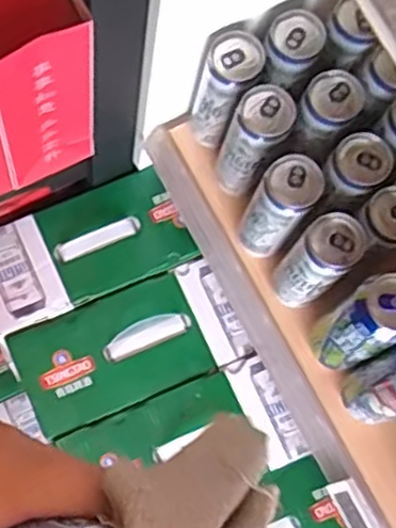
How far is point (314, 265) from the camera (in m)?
0.736
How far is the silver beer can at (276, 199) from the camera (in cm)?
77.8
